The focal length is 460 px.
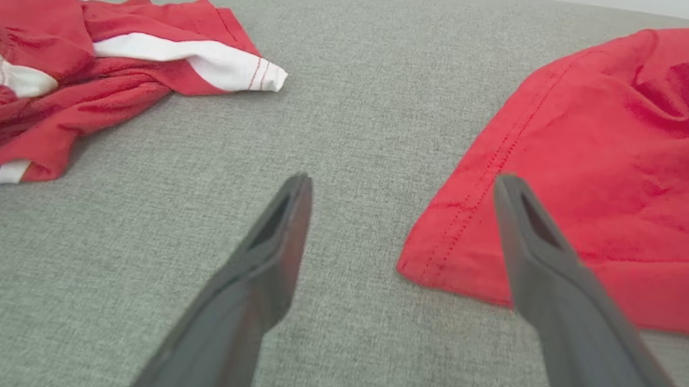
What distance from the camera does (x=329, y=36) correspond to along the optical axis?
319 millimetres

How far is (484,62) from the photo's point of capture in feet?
0.945

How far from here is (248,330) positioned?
0.078m

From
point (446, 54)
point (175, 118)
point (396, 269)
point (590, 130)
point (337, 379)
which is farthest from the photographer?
point (446, 54)

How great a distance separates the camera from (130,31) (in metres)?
0.278

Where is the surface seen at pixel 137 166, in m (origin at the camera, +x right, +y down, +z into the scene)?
(-0.100, -0.013, 0.232)

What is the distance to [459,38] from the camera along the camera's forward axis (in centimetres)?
31.6

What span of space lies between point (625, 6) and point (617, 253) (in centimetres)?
53.3

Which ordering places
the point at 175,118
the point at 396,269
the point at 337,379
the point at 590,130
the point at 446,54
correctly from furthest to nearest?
the point at 446,54
the point at 175,118
the point at 590,130
the point at 396,269
the point at 337,379

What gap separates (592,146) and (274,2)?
0.899ft

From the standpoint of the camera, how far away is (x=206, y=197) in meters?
0.217

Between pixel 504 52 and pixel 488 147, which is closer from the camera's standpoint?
pixel 488 147

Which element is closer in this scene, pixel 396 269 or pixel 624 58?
pixel 396 269

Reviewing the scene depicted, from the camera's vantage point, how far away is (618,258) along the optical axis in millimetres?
177

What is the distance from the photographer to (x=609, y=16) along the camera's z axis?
0.363 m

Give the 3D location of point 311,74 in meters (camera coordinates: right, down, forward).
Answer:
(-0.020, -0.074, 0.280)

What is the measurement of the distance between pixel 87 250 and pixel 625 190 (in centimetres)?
23.8

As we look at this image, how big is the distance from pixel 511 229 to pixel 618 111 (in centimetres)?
18.7

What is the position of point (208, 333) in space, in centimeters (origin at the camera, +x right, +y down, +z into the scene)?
(-2.0, 2.1, 7.2)

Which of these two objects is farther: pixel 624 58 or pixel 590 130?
pixel 624 58

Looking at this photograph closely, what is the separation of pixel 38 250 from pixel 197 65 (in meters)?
0.119

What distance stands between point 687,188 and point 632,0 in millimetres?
484

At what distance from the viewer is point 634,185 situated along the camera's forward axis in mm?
194
